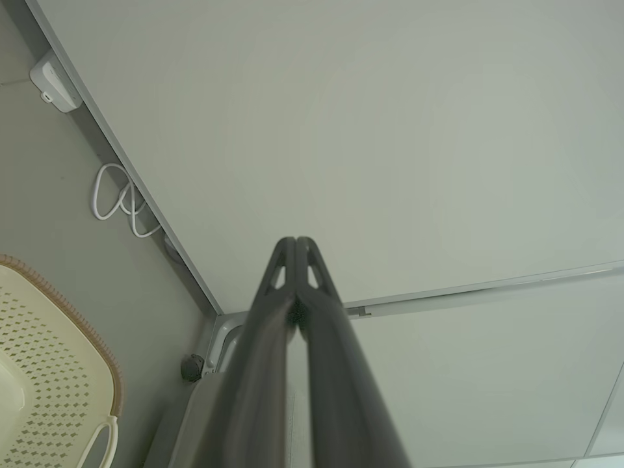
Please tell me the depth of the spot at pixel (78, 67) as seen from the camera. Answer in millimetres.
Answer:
roughly 552 mm
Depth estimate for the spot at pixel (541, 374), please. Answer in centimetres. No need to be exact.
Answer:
roughly 103 cm
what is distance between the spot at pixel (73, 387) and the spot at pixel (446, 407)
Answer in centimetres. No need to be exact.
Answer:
roughly 119 cm
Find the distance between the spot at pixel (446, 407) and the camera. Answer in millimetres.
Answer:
roughly 1181 mm
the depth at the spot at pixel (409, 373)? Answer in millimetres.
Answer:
roughly 1076 mm
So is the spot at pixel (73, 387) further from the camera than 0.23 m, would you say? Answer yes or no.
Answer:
yes
